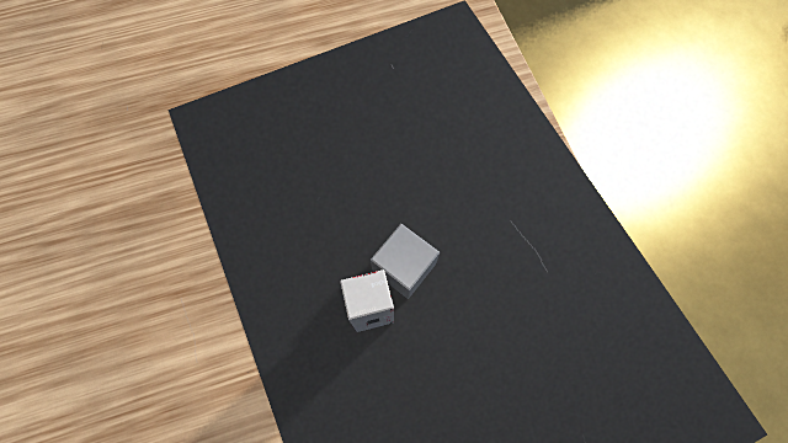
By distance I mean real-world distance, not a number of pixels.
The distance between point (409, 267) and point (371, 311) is 48mm.
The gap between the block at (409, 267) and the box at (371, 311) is 5mm.
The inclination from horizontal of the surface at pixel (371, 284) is 0°.
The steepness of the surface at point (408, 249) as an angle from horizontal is 0°.
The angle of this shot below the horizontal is 69°.
